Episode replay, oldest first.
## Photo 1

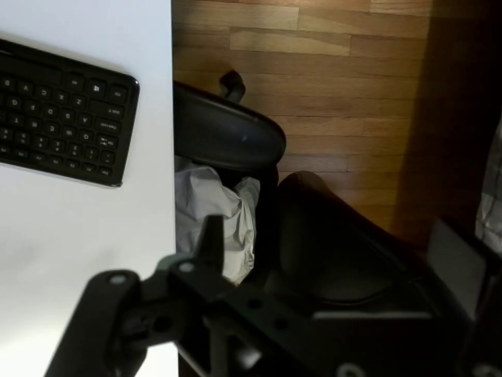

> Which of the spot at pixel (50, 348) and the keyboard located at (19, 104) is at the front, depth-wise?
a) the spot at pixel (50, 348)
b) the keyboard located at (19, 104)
b
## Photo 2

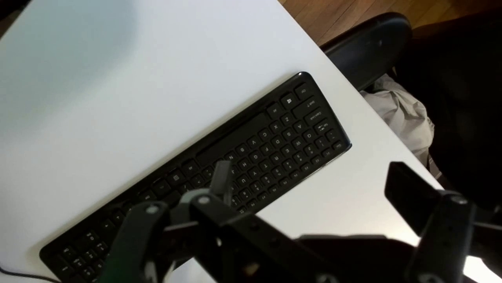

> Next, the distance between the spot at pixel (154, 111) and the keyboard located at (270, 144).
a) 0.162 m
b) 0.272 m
a
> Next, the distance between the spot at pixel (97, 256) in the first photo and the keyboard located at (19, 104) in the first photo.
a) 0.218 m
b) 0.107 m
a
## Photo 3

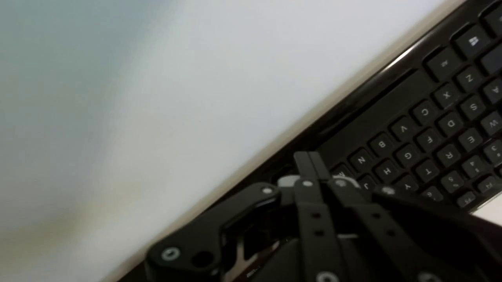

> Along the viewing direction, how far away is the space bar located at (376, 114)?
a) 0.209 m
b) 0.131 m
a
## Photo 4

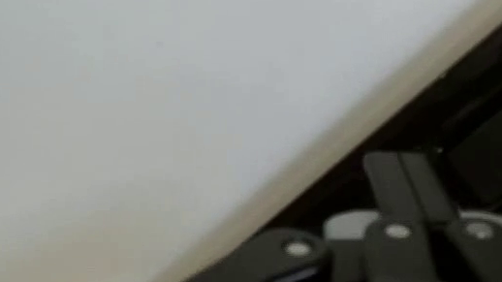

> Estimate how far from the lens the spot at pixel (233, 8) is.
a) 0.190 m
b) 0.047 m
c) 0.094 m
a
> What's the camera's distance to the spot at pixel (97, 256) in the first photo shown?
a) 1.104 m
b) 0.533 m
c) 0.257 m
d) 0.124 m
b
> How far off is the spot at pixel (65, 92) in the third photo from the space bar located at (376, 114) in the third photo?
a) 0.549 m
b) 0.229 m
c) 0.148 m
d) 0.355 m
b
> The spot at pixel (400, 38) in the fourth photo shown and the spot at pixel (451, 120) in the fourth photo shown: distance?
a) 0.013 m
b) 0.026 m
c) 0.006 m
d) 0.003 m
b
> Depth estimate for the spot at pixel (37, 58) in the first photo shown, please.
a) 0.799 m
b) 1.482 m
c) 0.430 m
c
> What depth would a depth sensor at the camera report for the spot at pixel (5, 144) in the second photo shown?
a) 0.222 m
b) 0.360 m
b
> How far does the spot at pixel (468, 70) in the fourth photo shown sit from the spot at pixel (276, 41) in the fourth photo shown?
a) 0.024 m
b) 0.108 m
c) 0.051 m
c
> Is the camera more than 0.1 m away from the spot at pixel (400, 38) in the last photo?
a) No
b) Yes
b
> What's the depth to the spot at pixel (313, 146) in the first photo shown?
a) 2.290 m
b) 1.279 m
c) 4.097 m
b
